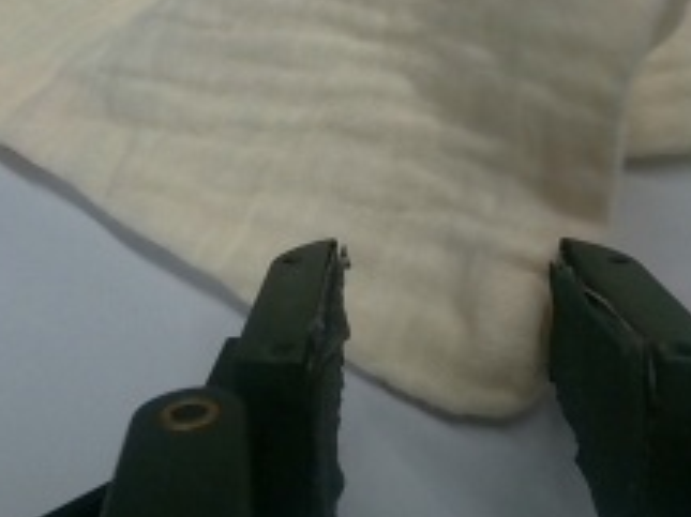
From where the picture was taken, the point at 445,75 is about 13.4 centimetres away.
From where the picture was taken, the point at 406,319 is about 10.2 centimetres away.
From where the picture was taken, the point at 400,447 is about 11.4 centimetres away.
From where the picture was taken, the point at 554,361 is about 9.1 centimetres away.
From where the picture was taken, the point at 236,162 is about 13.8 centimetres away.
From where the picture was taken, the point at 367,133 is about 12.9 centimetres away.
